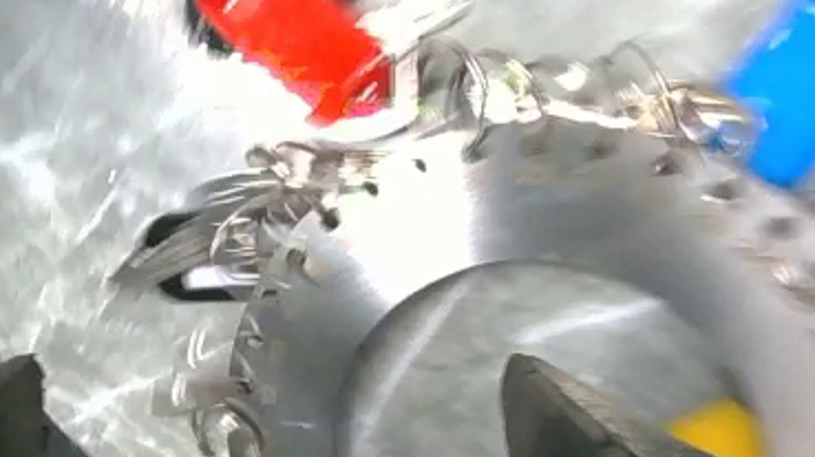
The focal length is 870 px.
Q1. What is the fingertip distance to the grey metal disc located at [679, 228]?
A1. 0.085 m

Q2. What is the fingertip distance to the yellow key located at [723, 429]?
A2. 0.091 m

